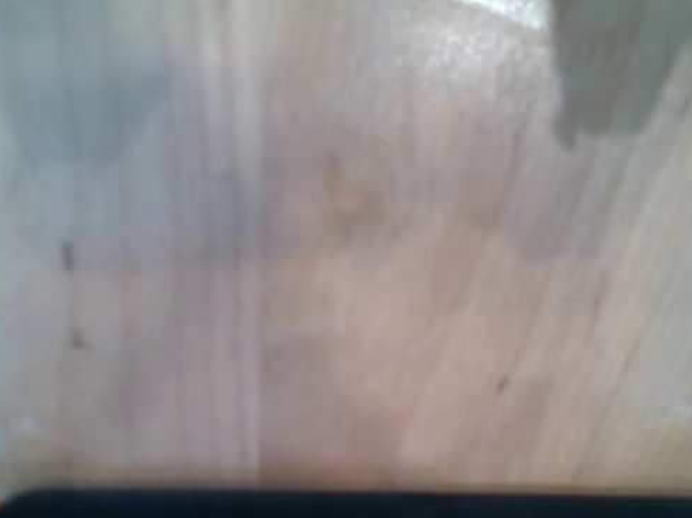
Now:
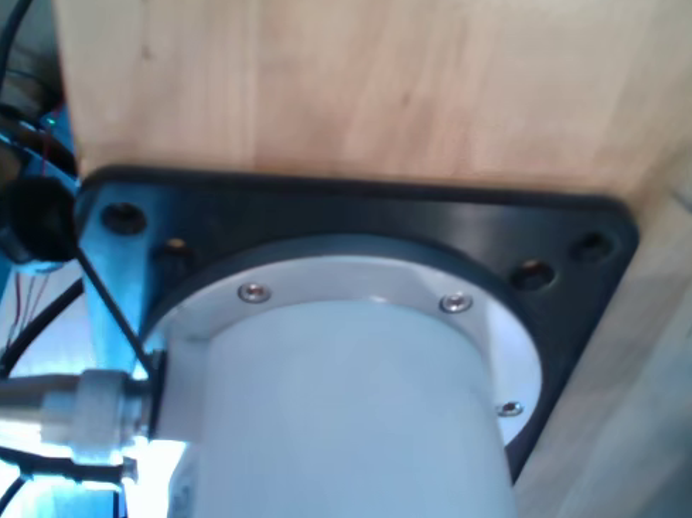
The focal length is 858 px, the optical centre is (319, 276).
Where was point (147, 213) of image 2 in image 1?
out of view
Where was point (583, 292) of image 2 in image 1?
out of view
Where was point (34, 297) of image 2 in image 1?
hidden
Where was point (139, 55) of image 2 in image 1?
[66, 345]
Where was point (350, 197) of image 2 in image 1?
out of view
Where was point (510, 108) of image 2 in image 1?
[668, 391]
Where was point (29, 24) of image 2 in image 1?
hidden
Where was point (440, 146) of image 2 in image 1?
[554, 444]
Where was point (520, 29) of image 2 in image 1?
out of view
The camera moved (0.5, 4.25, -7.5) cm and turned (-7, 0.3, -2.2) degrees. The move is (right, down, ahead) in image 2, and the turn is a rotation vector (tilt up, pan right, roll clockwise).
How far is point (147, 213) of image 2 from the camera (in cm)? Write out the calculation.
Same point in image 1: out of view, so can't triangulate
Depth by eye ≈ 21.7 cm
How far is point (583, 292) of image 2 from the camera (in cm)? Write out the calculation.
Same point in image 1: out of view, so can't triangulate
Depth by eye ≈ 24.1 cm
